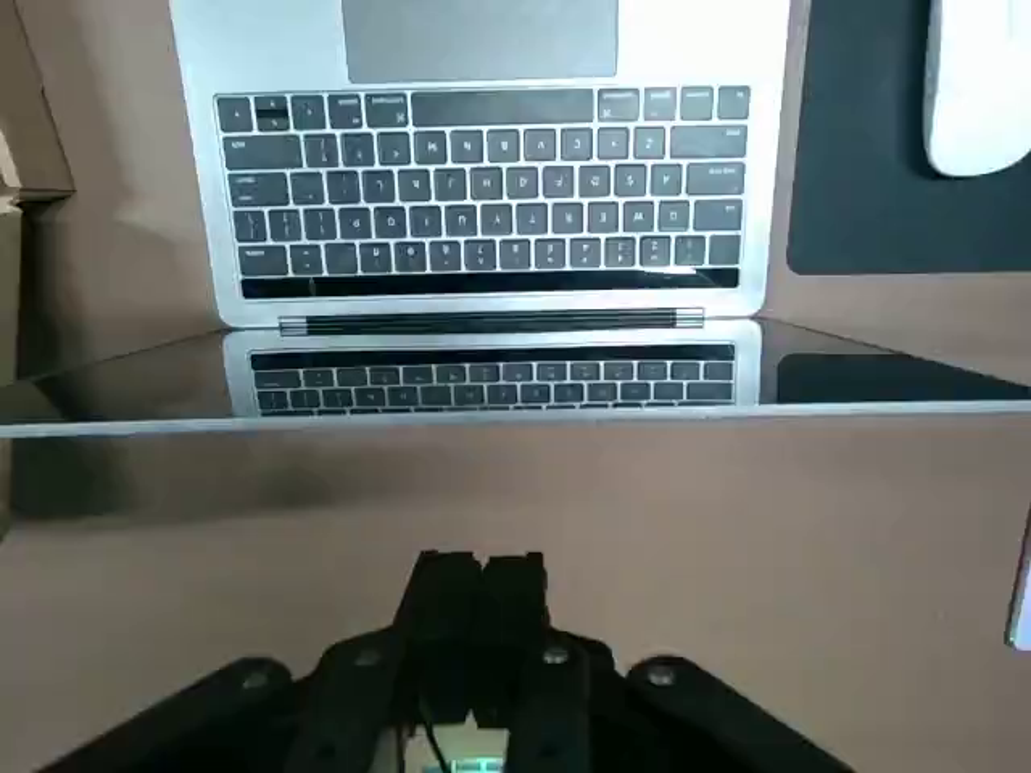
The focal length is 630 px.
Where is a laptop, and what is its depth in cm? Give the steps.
Position in the image: (535, 177)
Edge pixels: (203, 207), (772, 207)
Size in pixels = 772 - 203 = 569 px
Actual size ≈ 30.8 cm
Depth = focal length * actual size / size in pixels = 630 * 30.8 / 569 = 34.1 cm
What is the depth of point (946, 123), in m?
0.311
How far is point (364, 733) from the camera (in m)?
0.081
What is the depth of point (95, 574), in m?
0.403
